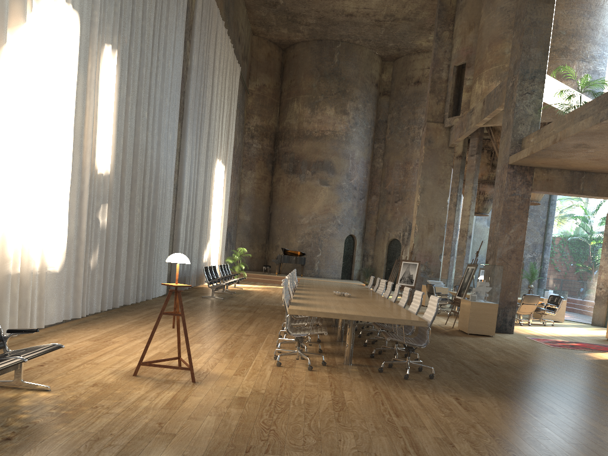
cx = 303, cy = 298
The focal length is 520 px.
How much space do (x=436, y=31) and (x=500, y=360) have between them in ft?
47.7

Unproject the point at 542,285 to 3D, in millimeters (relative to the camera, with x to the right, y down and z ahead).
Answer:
(13491, -749, 29455)

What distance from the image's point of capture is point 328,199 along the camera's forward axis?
82.8 ft

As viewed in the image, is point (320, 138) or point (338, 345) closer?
point (338, 345)

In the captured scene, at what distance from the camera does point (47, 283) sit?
7.14 metres

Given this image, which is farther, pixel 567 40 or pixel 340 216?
pixel 340 216

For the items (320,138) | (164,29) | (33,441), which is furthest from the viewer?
(320,138)

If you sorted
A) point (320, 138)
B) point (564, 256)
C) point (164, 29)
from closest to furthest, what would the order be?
point (164, 29)
point (320, 138)
point (564, 256)

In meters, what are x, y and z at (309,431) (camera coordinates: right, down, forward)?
(0.04, 1.05, 4.14)

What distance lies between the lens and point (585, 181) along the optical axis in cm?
1186

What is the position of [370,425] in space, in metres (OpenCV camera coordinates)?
(0.56, 1.08, 4.43)

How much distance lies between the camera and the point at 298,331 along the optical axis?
6.53 m

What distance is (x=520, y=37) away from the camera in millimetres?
11799

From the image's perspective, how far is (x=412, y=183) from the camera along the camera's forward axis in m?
25.4

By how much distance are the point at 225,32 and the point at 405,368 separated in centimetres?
1496

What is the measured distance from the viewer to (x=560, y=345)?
10.9m

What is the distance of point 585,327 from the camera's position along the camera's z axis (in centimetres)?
1571

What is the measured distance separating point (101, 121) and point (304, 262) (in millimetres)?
16266

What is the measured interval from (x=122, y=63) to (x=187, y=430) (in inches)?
296

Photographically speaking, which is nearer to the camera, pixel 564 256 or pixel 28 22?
pixel 28 22

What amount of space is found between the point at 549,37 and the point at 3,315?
1214cm

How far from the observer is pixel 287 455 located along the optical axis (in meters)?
3.60

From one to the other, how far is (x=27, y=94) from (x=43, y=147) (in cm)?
73
